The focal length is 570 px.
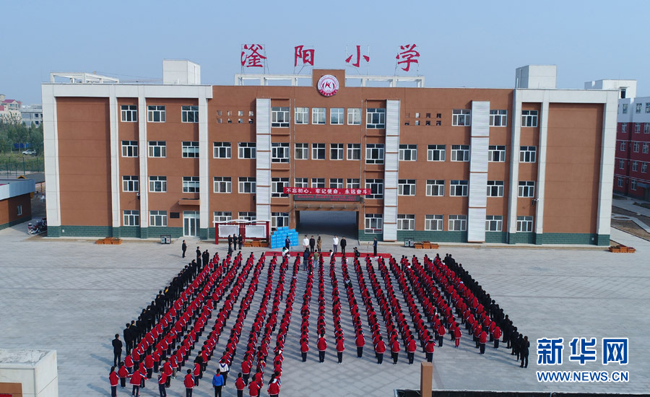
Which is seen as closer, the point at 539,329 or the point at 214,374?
the point at 214,374

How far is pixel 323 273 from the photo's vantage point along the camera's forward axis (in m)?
24.6

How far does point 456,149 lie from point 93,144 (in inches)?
870

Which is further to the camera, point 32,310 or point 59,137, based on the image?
point 59,137

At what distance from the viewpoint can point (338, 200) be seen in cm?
3441

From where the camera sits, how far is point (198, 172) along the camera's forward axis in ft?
114

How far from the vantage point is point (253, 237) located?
33.7 metres

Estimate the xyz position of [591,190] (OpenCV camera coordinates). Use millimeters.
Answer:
(16169, -459, 34375)

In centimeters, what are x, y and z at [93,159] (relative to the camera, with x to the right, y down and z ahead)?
(-1419, -241, 3478)

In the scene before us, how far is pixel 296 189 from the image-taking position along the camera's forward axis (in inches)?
1359

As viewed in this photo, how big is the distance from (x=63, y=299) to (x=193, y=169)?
1354cm

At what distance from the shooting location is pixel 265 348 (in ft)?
51.9

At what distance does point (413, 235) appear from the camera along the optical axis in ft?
115

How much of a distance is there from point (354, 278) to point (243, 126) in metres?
13.5

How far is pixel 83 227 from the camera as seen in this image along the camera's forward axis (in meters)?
35.2

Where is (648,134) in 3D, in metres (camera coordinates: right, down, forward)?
(31.74, -6.26, 55.59)

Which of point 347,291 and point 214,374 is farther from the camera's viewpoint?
point 347,291

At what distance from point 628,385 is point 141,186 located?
27.7m

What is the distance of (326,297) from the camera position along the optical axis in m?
22.7

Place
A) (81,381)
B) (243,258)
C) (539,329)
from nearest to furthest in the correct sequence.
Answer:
(81,381), (539,329), (243,258)

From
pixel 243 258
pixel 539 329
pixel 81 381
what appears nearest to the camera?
pixel 81 381

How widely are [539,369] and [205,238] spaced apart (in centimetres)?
2292

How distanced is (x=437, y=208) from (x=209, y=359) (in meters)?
21.3
